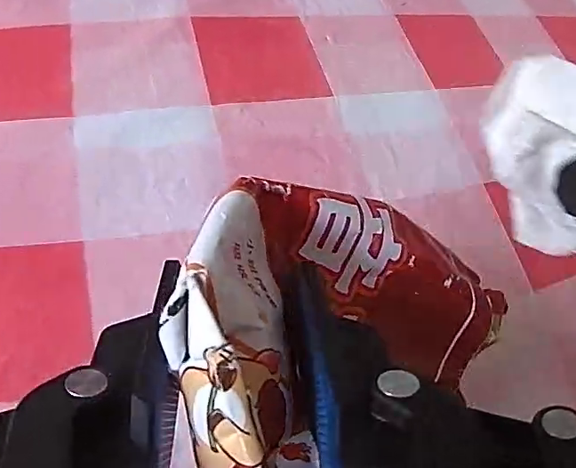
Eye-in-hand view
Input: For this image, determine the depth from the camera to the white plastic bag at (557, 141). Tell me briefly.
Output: It's roughly 5.4 in from the lens.
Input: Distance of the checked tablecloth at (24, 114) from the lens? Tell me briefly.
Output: Estimated at 7.7 in.
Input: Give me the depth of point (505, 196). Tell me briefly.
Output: The camera is 9.3 in from point (505, 196).
